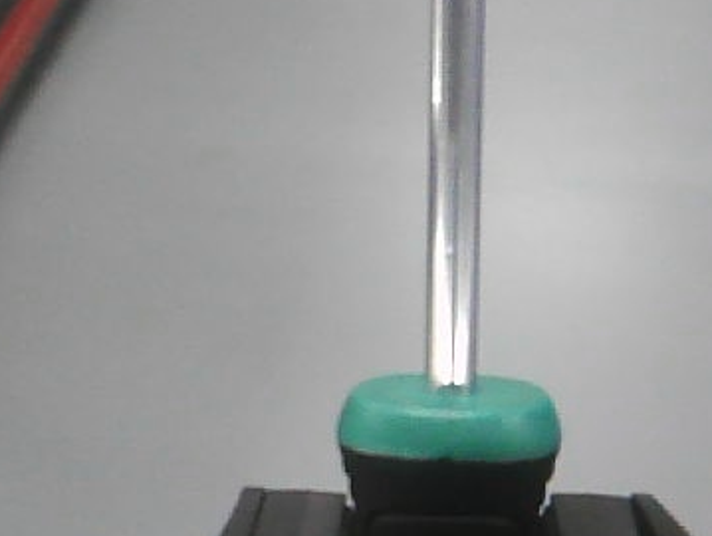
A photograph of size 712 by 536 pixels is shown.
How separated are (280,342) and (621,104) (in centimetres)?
76.9

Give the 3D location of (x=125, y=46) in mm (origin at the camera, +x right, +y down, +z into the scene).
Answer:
(-439, -427, 1981)

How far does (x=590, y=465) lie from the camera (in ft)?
4.26

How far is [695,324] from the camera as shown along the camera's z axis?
1433 mm

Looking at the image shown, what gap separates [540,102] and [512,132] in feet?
0.31

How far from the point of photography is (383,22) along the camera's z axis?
1.97 meters

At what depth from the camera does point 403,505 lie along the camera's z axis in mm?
109

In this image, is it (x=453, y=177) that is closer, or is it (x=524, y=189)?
(x=453, y=177)

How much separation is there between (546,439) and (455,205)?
0.099 ft

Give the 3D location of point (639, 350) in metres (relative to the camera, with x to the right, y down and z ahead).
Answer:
(0.416, 0.120, 1.410)

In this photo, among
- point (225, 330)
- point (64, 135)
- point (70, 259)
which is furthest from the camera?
point (64, 135)

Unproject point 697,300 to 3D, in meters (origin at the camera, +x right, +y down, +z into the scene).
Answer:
(0.519, 0.049, 1.459)

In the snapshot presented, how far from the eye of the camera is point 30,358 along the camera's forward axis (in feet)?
4.95

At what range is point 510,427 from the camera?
10.8 centimetres

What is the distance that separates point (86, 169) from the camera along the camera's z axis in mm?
1762

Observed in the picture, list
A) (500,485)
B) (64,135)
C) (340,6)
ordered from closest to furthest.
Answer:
(500,485), (64,135), (340,6)

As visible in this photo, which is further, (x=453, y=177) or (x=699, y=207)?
(x=699, y=207)

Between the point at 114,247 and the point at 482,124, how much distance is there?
63.6 cm

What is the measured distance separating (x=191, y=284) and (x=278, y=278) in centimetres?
13.5

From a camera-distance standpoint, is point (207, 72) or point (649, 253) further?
point (207, 72)

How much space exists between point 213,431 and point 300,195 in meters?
0.46

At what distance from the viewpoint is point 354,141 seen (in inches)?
68.87

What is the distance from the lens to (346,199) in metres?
1.66
